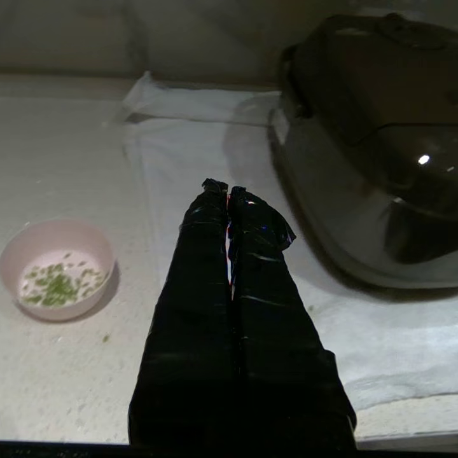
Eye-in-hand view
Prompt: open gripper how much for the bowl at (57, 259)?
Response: ~119 millimetres.

